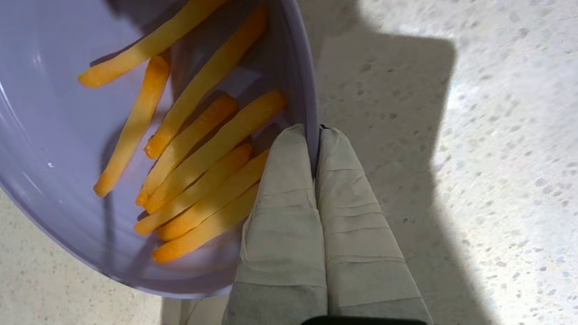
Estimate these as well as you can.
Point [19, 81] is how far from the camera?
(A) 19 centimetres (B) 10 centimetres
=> (A) 19 centimetres
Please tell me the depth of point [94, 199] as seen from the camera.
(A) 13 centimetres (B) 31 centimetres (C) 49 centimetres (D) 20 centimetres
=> (D) 20 centimetres
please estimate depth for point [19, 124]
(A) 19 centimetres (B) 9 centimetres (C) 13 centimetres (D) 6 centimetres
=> (A) 19 centimetres
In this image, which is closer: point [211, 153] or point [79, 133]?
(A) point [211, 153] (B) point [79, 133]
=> (A) point [211, 153]
